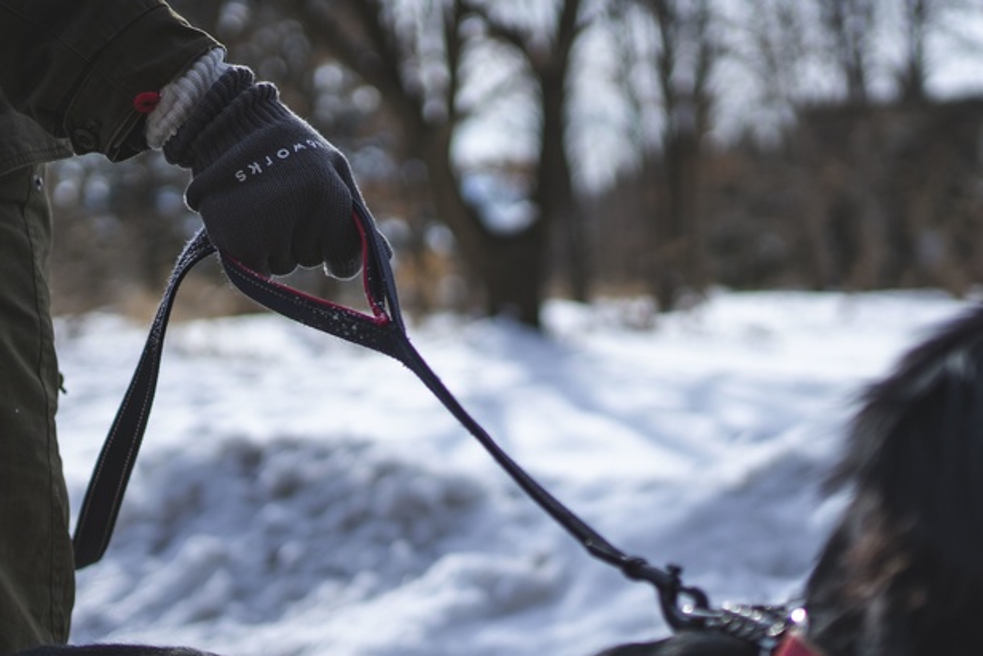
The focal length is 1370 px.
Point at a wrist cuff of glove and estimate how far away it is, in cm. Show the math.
Pixel: (224, 118)
Endpoints: (166, 160), (270, 82)
Size in pixels = sqrt((270 - 166)^2 + (160 - 82)^2) = 130 px
Real size: about 8.0 cm
Depth = focal length * real size / size in pixels = 1370 * 8.0 / 130 = 84.3 cm
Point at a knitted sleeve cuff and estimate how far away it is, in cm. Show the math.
Pixel: (184, 94)
Endpoints: (149, 144), (222, 50)
Size in pixels = sqrt((222 - 149)^2 + (144 - 50)^2) = 119 px
Real size: about 7.3 cm
Depth = focal length * real size / size in pixels = 1370 * 7.3 / 119 = 84.0 cm
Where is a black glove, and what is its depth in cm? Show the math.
Pixel: (270, 182)
Endpoints: (197, 102), (353, 275)
Size in pixels = sqrt((353 - 197)^2 + (275 - 102)^2) = 233 px
Real size: about 14.3 cm
Depth = focal length * real size / size in pixels = 1370 * 14.3 / 233 = 84.1 cm
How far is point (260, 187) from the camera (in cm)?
82.0
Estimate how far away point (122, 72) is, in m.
0.82
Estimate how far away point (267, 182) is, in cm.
82.1
